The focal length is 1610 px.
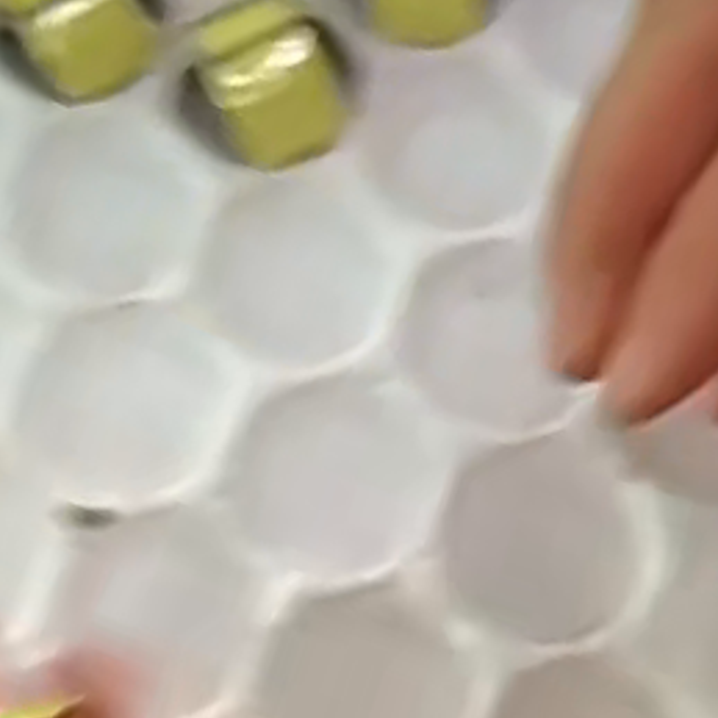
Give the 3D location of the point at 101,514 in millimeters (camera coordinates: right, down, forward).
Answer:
(-44, 26, 273)

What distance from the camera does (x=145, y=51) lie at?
0.972 feet

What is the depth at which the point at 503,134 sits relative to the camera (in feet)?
1.005

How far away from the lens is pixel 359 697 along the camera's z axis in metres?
0.283

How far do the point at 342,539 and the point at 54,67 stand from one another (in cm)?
10.1

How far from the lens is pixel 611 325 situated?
0.642 feet

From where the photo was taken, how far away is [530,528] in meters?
0.281

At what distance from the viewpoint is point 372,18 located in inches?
11.80

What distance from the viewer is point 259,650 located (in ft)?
0.871

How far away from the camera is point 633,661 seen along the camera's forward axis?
26.7cm

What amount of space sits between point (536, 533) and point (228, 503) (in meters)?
0.054

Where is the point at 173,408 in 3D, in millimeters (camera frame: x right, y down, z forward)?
(-35, 9, 301)

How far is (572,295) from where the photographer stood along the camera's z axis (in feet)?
0.652

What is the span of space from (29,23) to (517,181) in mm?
94

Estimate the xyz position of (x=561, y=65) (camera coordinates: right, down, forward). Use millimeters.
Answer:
(38, -55, 304)
